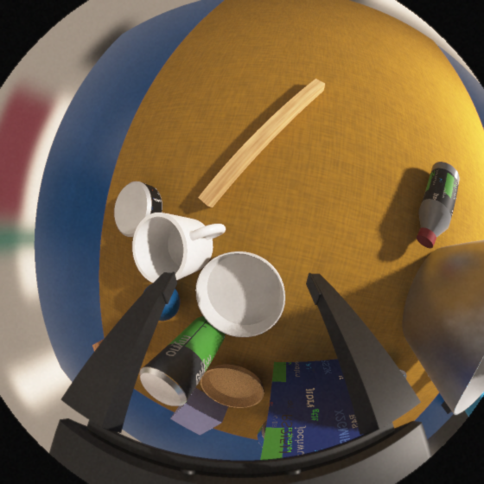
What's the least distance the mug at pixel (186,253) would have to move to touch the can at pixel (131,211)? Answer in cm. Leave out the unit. 2
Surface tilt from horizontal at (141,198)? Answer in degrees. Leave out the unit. 0
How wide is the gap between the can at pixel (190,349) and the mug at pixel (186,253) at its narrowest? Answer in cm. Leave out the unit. 7
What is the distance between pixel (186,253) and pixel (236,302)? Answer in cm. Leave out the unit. 10
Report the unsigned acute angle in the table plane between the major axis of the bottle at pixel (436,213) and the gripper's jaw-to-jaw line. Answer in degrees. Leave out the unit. 55
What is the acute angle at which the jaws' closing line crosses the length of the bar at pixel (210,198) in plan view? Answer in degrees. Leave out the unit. 49
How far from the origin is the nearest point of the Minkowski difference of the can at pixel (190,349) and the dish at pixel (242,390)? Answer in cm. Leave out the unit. 3
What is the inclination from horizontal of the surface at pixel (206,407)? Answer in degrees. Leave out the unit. 90
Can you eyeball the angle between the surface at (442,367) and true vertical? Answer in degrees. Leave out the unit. 5
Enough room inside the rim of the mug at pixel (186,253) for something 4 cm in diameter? Yes
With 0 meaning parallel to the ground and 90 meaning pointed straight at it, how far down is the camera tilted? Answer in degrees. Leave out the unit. 78
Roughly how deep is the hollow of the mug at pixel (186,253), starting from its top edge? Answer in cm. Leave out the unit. 7
